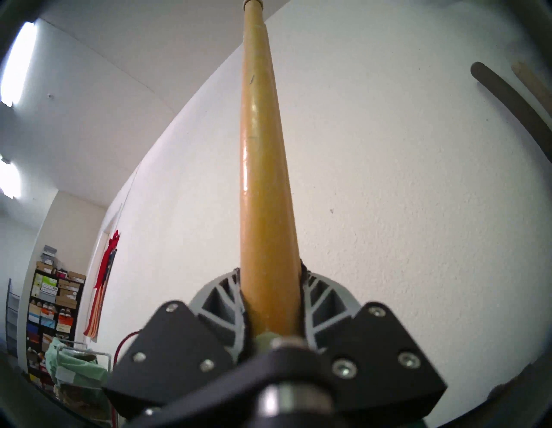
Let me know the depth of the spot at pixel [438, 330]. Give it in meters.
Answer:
0.23 meters.
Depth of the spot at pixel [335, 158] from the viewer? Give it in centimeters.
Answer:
Roughly 46 centimeters.
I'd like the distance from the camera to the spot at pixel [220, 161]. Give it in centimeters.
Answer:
Maybe 86 centimeters.
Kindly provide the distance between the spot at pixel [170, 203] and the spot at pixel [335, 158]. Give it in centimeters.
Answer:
Best guess: 93 centimeters.
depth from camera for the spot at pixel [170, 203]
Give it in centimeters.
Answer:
Roughly 108 centimeters.
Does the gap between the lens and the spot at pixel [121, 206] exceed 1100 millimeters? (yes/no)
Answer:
yes
